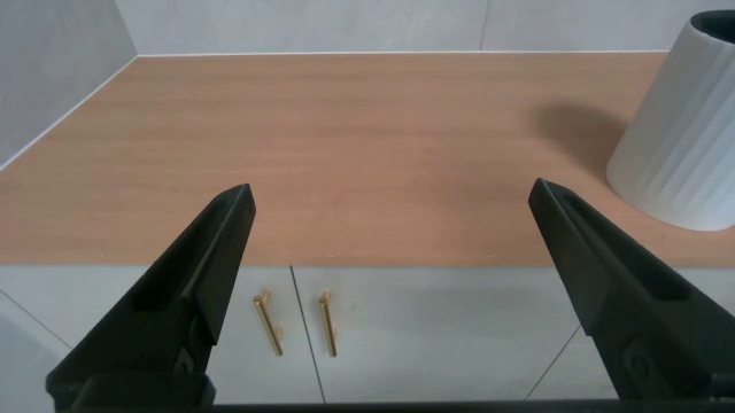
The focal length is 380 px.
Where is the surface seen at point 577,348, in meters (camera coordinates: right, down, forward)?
(0.351, 0.231, 0.619)

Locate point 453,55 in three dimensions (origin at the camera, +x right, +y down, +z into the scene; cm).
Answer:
(19.3, -35.3, 84.3)

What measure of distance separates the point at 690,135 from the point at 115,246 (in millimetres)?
654

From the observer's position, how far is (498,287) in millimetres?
454

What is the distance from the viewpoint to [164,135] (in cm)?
59.9

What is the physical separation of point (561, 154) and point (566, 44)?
43.3 cm

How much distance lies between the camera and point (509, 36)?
829mm

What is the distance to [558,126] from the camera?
619 millimetres

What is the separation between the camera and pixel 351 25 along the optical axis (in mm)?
807

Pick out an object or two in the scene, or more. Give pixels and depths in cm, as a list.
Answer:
- holder [678, 126]: 39.9 cm

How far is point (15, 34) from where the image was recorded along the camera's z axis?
56.9 cm

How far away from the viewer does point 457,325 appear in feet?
1.79

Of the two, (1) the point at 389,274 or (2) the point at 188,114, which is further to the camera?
(2) the point at 188,114

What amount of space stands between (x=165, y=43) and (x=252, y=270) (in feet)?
2.23

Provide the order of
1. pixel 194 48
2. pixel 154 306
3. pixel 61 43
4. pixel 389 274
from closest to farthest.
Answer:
pixel 154 306 → pixel 389 274 → pixel 61 43 → pixel 194 48

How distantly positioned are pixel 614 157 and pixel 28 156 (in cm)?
85.9

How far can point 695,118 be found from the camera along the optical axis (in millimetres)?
384

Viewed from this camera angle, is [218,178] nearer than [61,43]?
Yes
